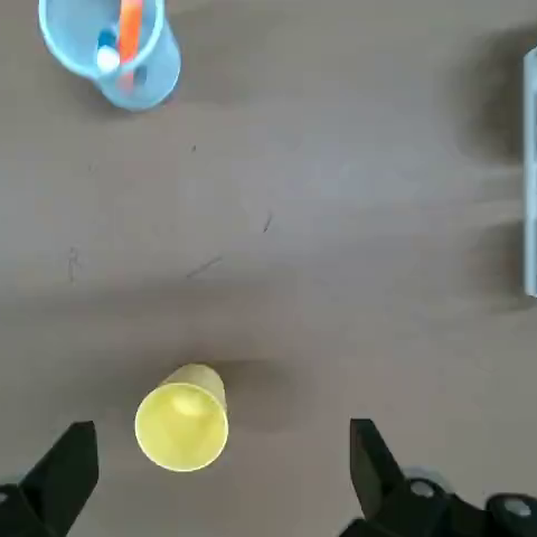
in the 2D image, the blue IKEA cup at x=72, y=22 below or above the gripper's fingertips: above
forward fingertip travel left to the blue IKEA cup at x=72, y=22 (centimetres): 20.3
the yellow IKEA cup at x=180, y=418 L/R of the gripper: left
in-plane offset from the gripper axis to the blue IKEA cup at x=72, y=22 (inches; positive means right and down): -5.1, -8.8
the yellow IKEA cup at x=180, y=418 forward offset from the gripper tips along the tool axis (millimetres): 240
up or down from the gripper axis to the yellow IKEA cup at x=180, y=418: down
